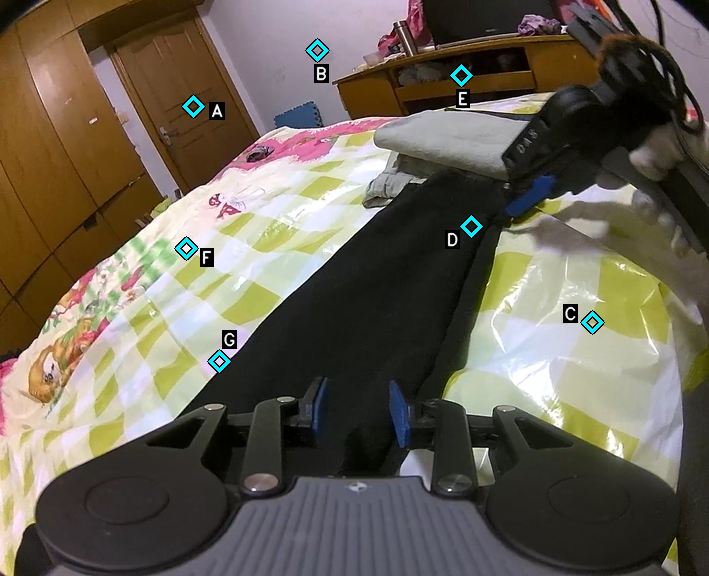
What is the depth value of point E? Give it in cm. 99.0
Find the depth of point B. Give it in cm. 170.0
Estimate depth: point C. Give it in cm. 15.8
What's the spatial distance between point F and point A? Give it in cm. 243.0
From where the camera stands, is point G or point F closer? point G
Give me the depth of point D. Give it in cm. 24.8
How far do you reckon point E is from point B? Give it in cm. 125.6
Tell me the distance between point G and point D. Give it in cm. 24.5
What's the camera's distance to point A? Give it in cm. 214.2
